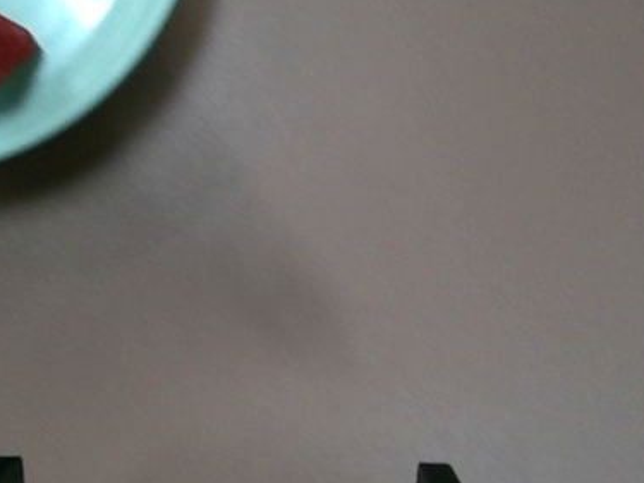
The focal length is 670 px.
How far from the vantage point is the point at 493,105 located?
0.819 ft

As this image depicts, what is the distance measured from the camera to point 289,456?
0.767 ft

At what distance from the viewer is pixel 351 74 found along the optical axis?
247 millimetres

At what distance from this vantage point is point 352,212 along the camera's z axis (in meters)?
0.243

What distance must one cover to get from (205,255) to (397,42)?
10.6cm

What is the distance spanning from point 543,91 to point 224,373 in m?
0.155

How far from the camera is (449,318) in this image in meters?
0.242

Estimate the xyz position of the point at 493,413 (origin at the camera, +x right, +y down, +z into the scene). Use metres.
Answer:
(0.060, 0.061, 0.240)

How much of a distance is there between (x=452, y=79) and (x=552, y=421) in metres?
0.127

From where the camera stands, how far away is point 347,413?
236mm

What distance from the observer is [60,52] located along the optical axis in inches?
9.28

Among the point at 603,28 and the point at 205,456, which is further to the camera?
the point at 603,28

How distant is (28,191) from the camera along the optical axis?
236mm

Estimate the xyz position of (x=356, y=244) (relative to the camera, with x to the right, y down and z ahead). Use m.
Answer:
(0.012, 0.001, 0.242)

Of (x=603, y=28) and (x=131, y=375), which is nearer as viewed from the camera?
(x=131, y=375)

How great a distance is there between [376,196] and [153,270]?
8.5 cm

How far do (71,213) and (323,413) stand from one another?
0.116m

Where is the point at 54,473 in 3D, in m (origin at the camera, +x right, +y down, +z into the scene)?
(-0.095, 0.083, 0.228)

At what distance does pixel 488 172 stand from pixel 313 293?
0.077 m

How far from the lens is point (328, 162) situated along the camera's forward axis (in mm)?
244
